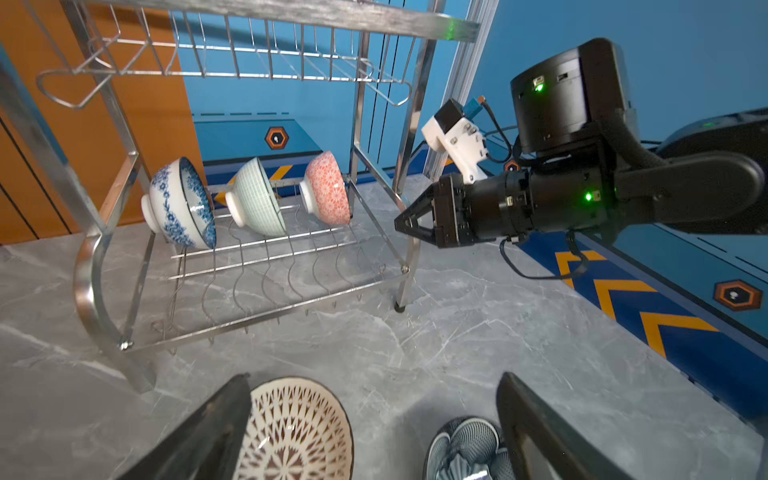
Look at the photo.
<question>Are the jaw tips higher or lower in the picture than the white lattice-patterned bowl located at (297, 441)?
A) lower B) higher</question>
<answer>B) higher</answer>
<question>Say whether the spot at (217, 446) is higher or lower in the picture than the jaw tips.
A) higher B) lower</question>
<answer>B) lower</answer>
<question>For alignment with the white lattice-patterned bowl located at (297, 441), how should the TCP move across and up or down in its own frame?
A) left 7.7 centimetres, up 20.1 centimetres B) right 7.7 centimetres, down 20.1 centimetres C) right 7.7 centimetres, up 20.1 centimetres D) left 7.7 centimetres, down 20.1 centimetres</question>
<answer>D) left 7.7 centimetres, down 20.1 centimetres</answer>
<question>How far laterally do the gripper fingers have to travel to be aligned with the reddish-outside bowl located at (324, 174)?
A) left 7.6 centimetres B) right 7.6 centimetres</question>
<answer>A) left 7.6 centimetres</answer>
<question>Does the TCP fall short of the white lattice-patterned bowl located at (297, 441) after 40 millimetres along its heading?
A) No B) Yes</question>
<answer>B) Yes</answer>
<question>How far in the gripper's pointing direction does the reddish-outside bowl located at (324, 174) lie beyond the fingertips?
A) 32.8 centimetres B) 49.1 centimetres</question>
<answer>A) 32.8 centimetres</answer>
